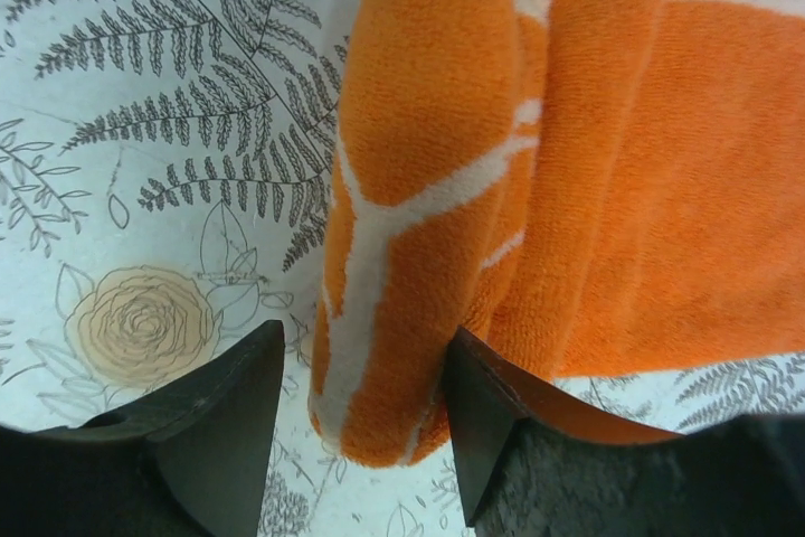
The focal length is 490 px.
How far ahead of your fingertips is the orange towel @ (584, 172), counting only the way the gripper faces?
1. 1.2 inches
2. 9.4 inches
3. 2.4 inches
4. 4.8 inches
1
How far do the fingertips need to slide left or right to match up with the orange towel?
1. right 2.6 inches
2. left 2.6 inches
1
